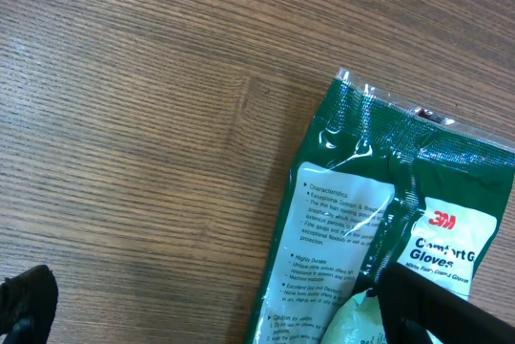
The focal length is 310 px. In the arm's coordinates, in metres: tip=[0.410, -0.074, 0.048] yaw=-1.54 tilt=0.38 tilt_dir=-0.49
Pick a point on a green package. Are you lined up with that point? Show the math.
Green package: pixel (401, 181)
Going straight down, the gripper lands at: (192, 227)
Error right in the image ~ 0.105 m
Error up in the image ~ 0.023 m
Image right, in the arm's axes = (cos(yaw), sin(yaw)) = (cos(-1.54), sin(-1.54)) = (0.031, -1.000)
Image up, in the arm's axes = (-sin(yaw), cos(yaw)) = (1.000, 0.031)
Move = error right * image right + error up * image up = 0.105 * (0.031, -1.000) + 0.023 * (1.000, 0.031) = (0.026, -0.104) m
New position = tip + move = (0.410, -0.074) + (0.026, -0.104) = (0.436, -0.178) m
Length of the move = sqrt(0.026**2 + (-0.104)**2) = 0.107 m
Lined up (within 0.02 m)? 0.107 >= 0.02, so no
